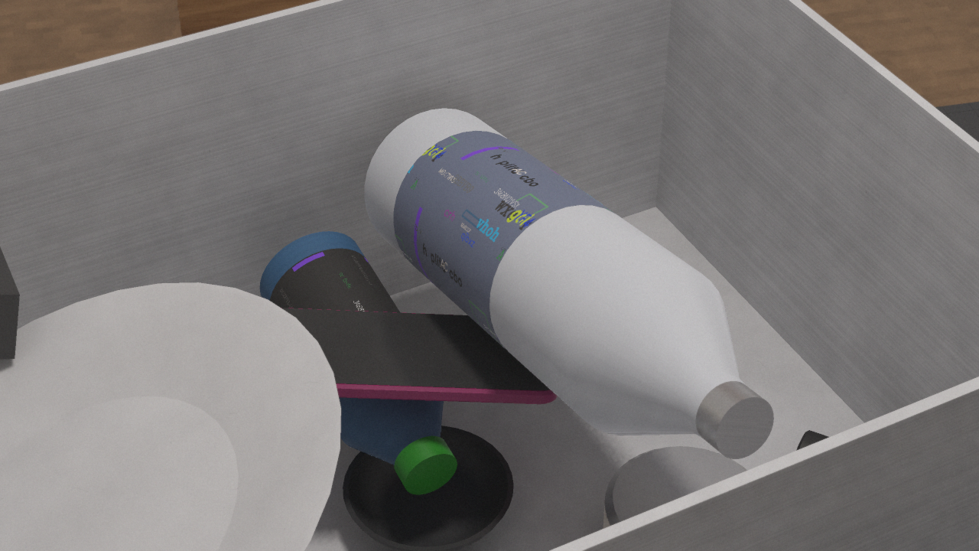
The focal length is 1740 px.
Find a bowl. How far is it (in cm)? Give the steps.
Pixel: (437, 510)
Endpoints: (353, 519), (509, 468)
Span in the image = √((509 - 353)² + (519 - 468)²) = 164 px
True span ≈ 8.9 cm
Distance from the camera = focal length · true span / span in the image = 1740 · 8.9 / 164 = 94.4 cm
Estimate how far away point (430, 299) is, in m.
1.077
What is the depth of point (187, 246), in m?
0.982
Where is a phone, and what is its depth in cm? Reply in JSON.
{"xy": [419, 358], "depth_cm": 89.5}
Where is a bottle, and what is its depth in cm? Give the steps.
Pixel: (564, 284)
Endpoints: (523, 364), (623, 219)
Span in the image = √((623 - 523)² + (364 - 219)²) = 176 px
True span ≈ 8.5 cm
Distance from the camera = focal length · true span / span in the image = 1740 · 8.5 / 176 = 84.0 cm
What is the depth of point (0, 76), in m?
2.788
